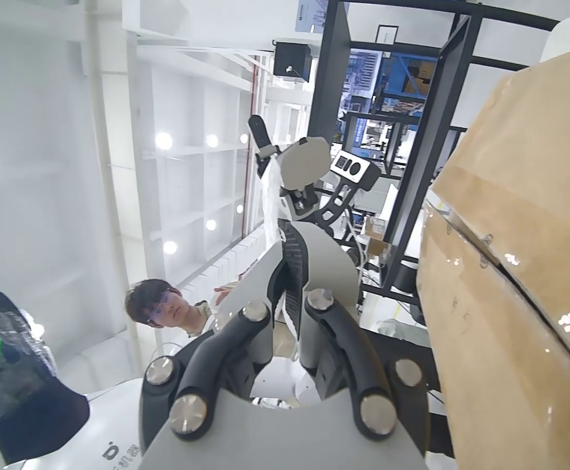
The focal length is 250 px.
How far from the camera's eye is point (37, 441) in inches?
13.91

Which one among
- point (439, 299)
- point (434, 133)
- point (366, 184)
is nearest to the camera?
point (439, 299)

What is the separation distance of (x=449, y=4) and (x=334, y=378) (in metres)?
0.811

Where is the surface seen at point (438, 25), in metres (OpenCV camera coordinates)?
(1.872, -2.569, 2.782)

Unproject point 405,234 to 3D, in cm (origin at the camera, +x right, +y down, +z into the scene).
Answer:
(36.0, 0.6, 74.7)

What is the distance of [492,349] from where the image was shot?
0.136m

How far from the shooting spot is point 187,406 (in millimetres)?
57

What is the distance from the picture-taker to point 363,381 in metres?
0.062

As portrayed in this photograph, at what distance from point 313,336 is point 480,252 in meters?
0.146

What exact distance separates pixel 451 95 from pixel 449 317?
23.68 inches

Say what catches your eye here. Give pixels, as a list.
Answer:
- tape (270, 197)

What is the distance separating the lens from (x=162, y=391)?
0.217ft

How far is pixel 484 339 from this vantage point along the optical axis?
0.483 ft

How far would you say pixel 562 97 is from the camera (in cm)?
11.6

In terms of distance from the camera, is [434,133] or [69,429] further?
[434,133]

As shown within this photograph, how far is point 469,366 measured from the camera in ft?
0.535

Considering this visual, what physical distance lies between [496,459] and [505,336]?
5.9 cm

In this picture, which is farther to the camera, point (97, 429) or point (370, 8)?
point (370, 8)
